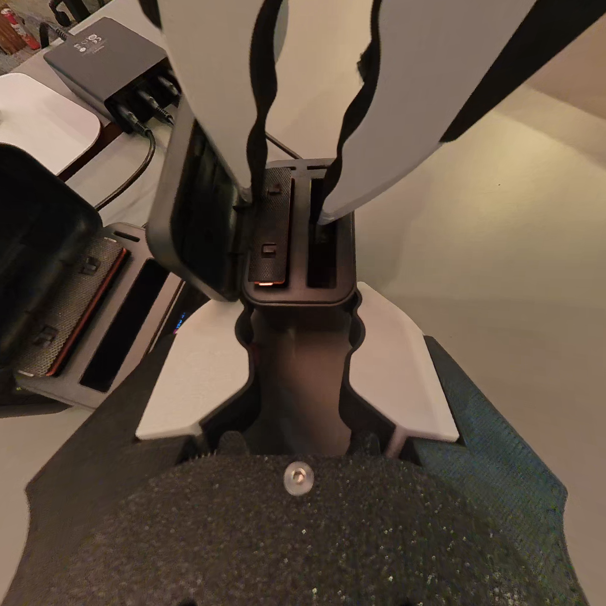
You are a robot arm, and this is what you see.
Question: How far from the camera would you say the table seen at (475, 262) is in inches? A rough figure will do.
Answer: roughly 6 inches

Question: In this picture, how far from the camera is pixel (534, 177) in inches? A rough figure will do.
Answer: roughly 7 inches

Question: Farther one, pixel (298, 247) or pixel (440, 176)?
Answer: pixel (440, 176)

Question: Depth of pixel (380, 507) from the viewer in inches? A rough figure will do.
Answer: roughly 2 inches

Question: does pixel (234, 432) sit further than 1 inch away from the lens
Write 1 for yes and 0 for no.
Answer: 1

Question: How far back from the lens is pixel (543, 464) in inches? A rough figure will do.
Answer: roughly 4 inches

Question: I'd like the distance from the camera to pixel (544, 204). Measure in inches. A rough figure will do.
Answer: roughly 6 inches

